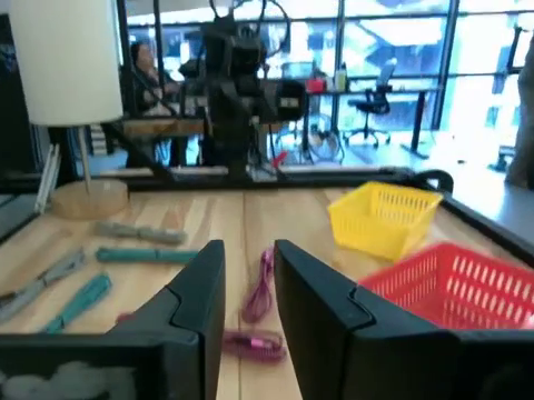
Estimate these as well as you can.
Suppose a fan blew on the red basket at (471, 292) from the side that faces the centre of the picture. Which way would it get pushed, right or left? -> Right
Pushing it toward the image centre, which direction does the red basket at (471, 292) go: left or right? -> Left
